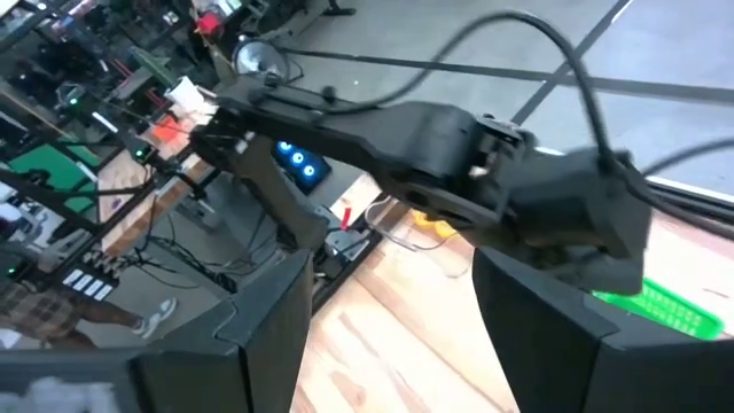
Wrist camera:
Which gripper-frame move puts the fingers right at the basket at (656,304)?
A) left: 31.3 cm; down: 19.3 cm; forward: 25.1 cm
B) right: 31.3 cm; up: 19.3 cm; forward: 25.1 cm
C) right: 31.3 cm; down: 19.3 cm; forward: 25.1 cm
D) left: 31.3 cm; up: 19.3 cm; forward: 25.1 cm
C
